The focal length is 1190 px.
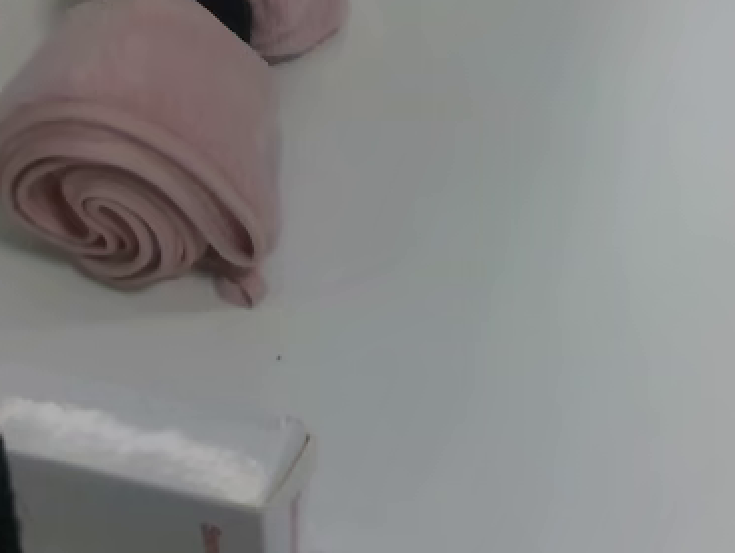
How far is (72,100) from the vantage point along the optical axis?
0.357 meters

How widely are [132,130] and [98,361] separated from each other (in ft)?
0.282

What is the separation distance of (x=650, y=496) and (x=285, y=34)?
0.219 metres

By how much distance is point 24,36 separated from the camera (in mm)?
489

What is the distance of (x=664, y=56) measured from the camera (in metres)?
0.483

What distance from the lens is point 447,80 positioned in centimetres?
47.6

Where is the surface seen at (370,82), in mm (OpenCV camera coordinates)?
(1, -77, 476)

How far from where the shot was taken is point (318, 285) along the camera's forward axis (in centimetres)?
42.0

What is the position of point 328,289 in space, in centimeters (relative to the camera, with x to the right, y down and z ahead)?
(-1.3, 0.4, 41.9)

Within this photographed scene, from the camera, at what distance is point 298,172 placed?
1.474 ft

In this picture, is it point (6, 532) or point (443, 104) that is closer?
point (6, 532)

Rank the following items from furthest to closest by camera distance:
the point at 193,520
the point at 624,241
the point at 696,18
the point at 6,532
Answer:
1. the point at 696,18
2. the point at 624,241
3. the point at 193,520
4. the point at 6,532

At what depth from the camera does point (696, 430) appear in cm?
38.5

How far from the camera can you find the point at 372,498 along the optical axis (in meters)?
0.374

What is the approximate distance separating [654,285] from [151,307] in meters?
0.175

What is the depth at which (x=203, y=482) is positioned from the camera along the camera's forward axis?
0.970ft

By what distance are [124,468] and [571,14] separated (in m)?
0.291

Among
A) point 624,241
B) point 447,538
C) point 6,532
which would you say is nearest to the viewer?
point 6,532

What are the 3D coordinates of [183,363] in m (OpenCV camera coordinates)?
(-0.060, 0.028, 0.402)

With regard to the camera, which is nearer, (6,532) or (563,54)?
(6,532)

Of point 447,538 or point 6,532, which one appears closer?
point 6,532

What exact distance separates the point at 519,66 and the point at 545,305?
0.380 ft

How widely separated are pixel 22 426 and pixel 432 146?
0.675ft
